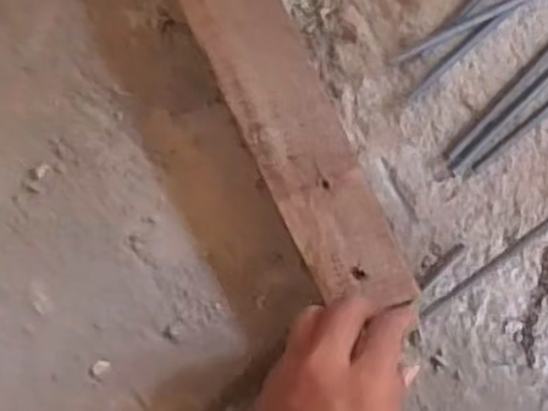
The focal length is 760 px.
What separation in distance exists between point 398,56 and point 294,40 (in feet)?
0.252

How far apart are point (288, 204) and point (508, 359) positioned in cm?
18.3

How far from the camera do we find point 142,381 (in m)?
0.514

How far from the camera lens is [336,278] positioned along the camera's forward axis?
46.6 centimetres

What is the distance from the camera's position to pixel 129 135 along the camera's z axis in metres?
0.522

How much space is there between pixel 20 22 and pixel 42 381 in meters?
0.224

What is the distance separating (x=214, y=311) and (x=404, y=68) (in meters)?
0.203

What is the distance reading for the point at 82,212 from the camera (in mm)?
521

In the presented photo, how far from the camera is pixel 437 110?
50.5 centimetres

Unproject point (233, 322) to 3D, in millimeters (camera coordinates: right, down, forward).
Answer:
(-21, 76, 509)

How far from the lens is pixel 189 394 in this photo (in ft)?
1.675

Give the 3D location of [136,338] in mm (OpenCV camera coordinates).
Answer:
(-80, 85, 516)

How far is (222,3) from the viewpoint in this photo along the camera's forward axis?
1.580 feet

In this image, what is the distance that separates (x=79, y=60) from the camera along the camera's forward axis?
20.69 inches

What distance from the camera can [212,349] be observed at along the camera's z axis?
0.510m

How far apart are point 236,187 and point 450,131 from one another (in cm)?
14.6

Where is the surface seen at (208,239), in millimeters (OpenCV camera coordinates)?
(-37, 22, 516)
